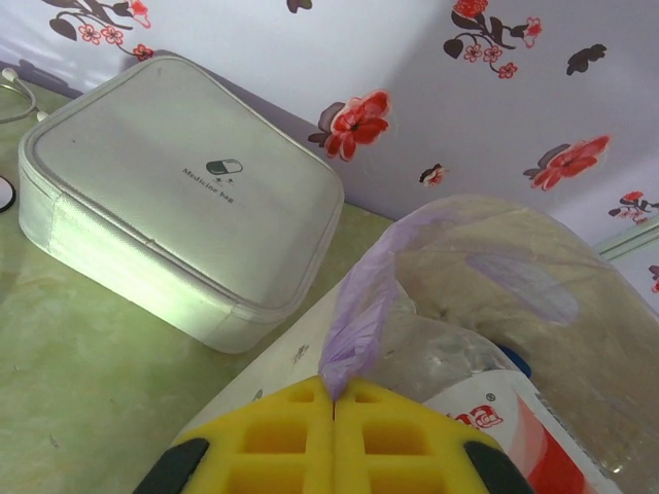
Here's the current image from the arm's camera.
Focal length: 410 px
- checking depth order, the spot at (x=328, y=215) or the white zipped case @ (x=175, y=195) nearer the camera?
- Should be the white zipped case @ (x=175, y=195).
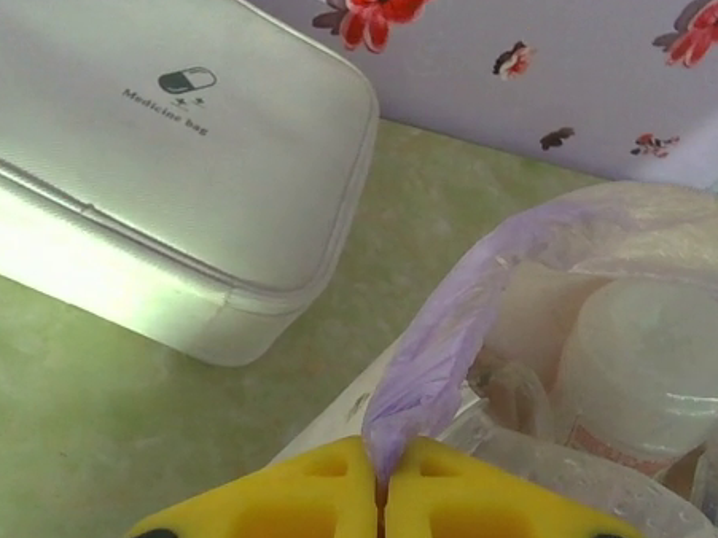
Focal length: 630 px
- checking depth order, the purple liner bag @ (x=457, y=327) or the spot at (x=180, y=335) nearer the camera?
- Should be the purple liner bag @ (x=457, y=327).
